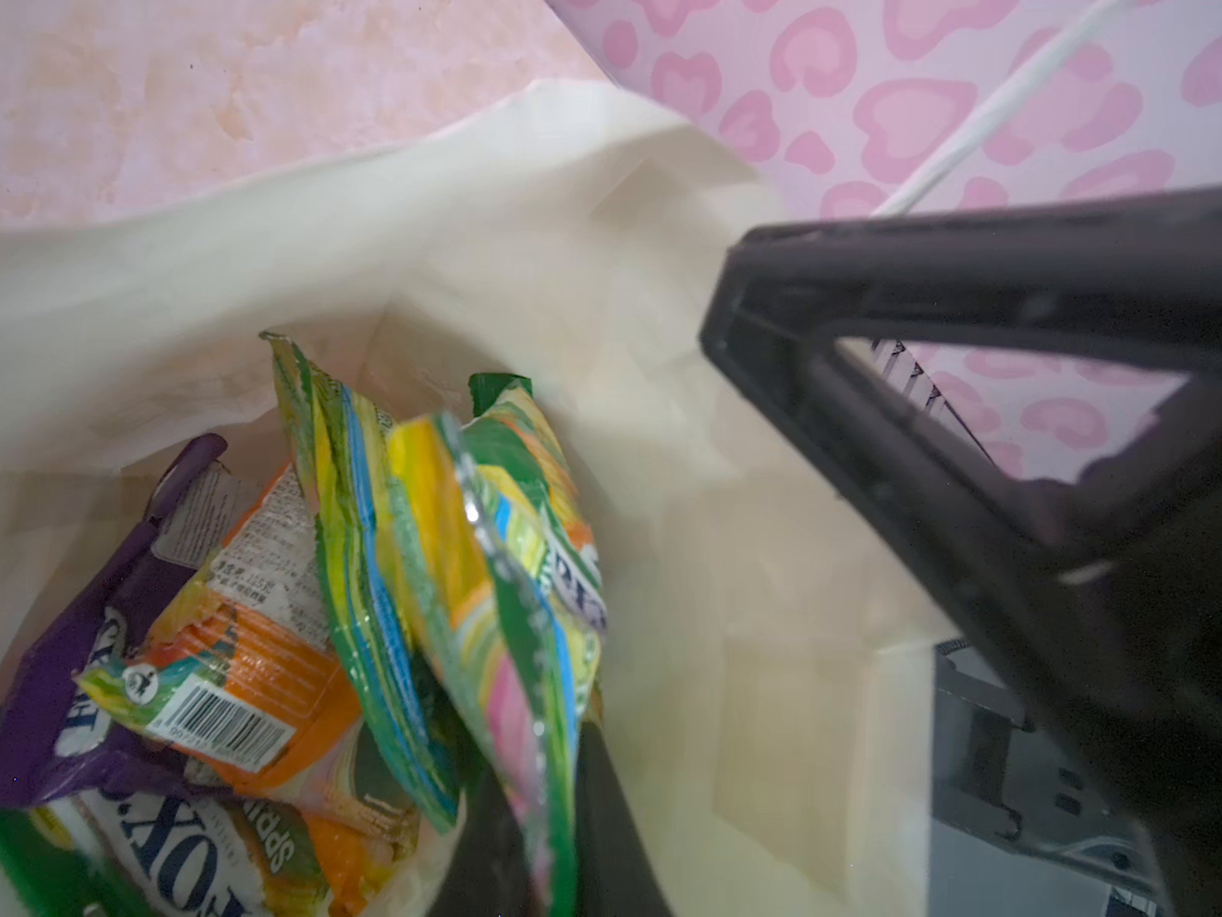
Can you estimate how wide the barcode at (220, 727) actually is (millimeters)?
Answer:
Close to 19 millimetres.
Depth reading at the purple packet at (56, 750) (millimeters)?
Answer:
About 151 millimetres.
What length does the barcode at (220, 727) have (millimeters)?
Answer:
Probably 35 millimetres.
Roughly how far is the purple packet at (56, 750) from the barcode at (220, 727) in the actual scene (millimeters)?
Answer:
47 millimetres or so.
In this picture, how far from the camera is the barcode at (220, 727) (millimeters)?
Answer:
It's about 153 millimetres away.
